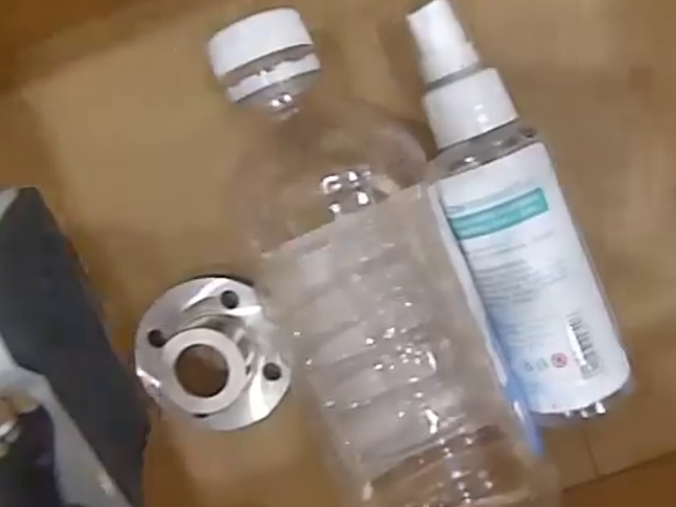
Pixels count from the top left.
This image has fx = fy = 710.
Query: If objects are stored in an array ordered by image column, with index 0 at the left, which gets the last index: the spray bottle at x=515, y=228 or the metal flange?
Result: the spray bottle
Query: The arm must reach the spray bottle at x=515, y=228, starting from the metal flange; which direction across the image is that, left or right?
Result: right
Query: Which side of the photo, bottom or top, should a crop start from so that the spray bottle at x=515, y=228 disappears before the metal flange?
Result: top
